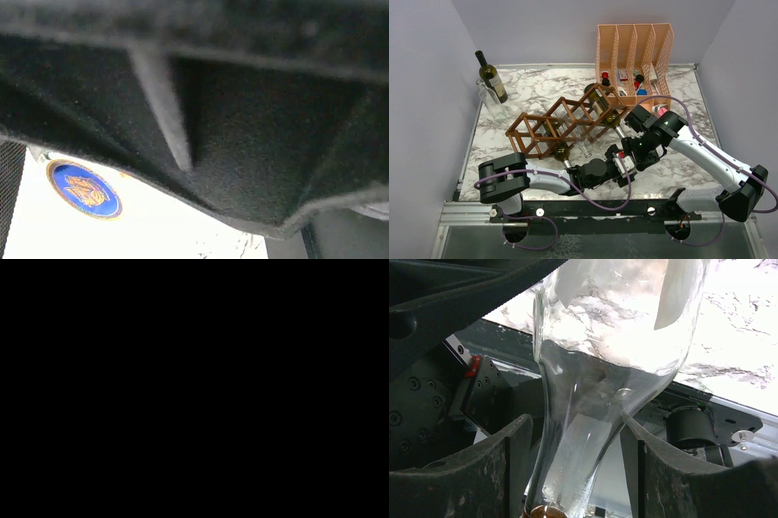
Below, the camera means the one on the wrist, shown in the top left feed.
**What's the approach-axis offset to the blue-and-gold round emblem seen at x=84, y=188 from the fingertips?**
3.7 centimeters.

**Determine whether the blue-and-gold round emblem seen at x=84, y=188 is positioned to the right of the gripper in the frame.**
No.

